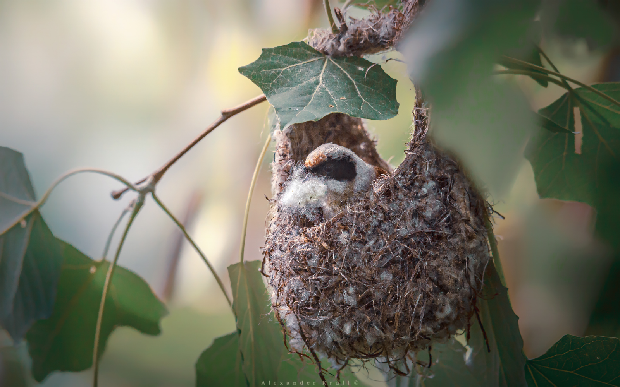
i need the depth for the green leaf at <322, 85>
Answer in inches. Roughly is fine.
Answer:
6 in
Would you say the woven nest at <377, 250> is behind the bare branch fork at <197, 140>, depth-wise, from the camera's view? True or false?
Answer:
False
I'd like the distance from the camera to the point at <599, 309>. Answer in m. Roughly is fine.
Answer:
0.20 m
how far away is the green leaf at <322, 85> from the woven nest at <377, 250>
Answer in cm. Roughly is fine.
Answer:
7 cm
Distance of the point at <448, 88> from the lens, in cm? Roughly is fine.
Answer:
12 cm
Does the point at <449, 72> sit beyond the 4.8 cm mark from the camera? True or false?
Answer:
True
